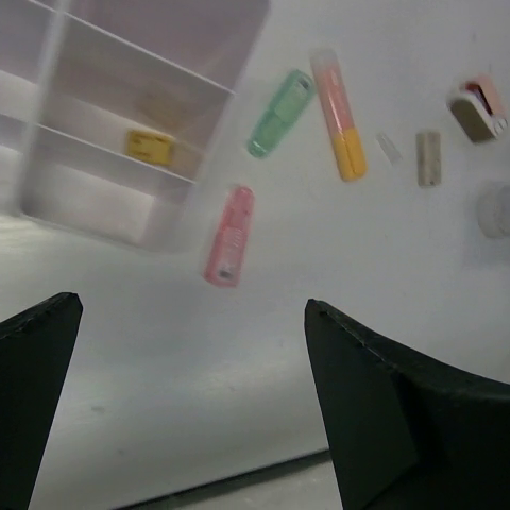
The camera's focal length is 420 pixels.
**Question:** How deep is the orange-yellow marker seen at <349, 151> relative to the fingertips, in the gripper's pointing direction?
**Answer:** 230 mm

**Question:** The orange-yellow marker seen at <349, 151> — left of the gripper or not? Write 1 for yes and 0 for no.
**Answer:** 0

